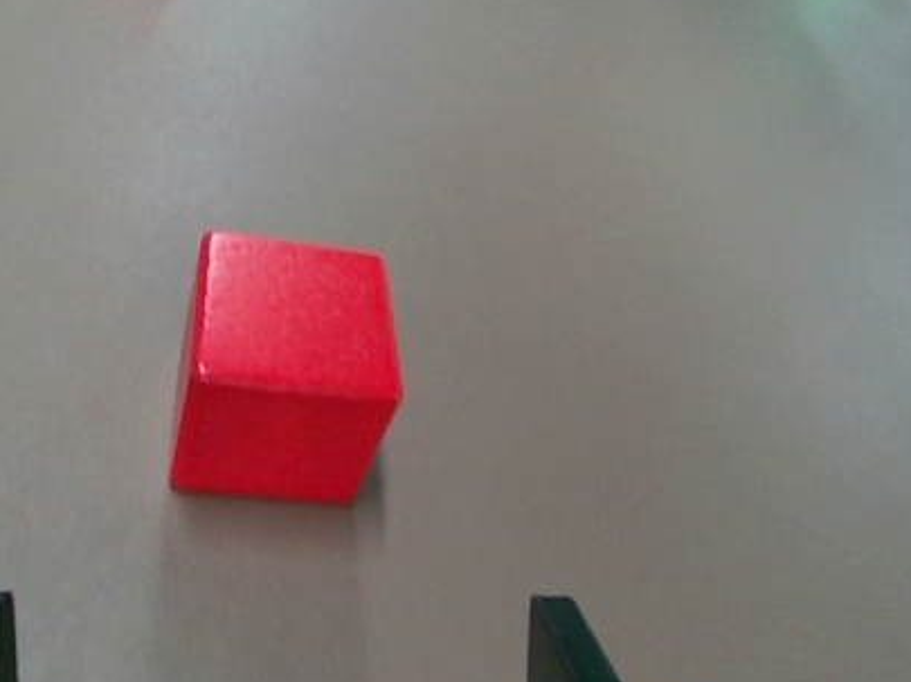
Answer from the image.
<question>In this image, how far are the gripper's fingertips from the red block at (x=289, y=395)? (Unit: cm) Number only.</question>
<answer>5.3</answer>
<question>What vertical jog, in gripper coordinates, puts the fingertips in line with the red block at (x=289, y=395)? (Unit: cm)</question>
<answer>up: 3.4</answer>
